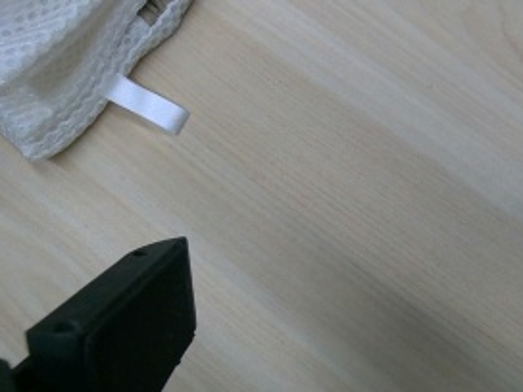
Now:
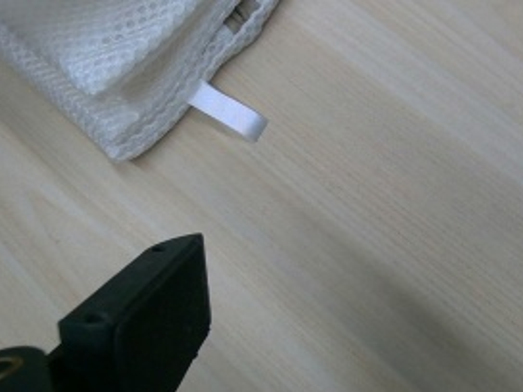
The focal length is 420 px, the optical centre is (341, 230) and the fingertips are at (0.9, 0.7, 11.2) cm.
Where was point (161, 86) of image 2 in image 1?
[75, 81]
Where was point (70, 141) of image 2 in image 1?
out of view
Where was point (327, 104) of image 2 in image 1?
[249, 93]
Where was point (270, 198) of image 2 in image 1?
[194, 191]
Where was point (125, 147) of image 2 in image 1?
[40, 144]
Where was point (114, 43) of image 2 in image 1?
[14, 35]
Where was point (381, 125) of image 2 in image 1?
[302, 112]
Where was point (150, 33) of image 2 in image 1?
[54, 25]
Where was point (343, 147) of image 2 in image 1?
[265, 135]
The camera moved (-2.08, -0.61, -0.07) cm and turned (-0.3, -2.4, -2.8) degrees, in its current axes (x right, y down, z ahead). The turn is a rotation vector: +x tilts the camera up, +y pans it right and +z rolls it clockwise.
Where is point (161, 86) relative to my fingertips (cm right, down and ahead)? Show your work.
Same point in image 1: (75, 81)
Lens distortion: small
Corrected for the turn = (75, 81) rotated by (0.3, 2.4, 2.8) degrees = (106, 70)
Parallax in x = 106 - 161 = -55 px
Pixels from centre = 106 - 341 = -235 px
Depth = (focal length · move right - pixels from centre · move ahead) / parallax = (420 · (-2.08) - (-235) · (-0.07)) / (-55) = (-873.6 - 16.45) / (-55) = -890.05 / (-55) = 16.2 cm
Right of the camera = (x - centre x) · depth / focal length = (161 - 341) · 16.2 / 420 = -6.9 cm
Down from the camera = (y - centre y) · depth / focal length = (86 - 230) · 16.2 / 420 = -5.6 cm
From the fingertips = (right, down, depth) - fingertips = (-6.9, -5.6, 16.2) - (0.9, 0.7, 11.2) = (-7.8, -6.3, 5.0) cm
Between the fingers? no
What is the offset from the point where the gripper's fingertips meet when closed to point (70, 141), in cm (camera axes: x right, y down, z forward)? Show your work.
Same point in image 1: out of view, so can't triangulate
Depth ≈ 17.4 cm
Right of the camera ≈ -11.4 cm
Down from the camera ≈ -3.7 cm
From the fingertips = (right, down, depth) - fingertips = (-11.4, -3.7, 17.4) - (0.9, 0.7, 11.2) = (-12.3, -4.4, 6.2) cm
Between the fingers? no
